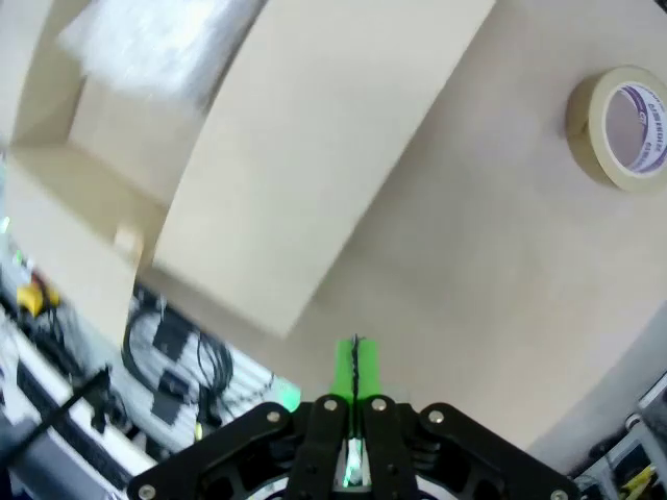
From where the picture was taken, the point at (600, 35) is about 23.6 centimeters away.
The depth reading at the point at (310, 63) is 21.1 centimeters.
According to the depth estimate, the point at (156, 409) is 68.3 centimeters from the camera.
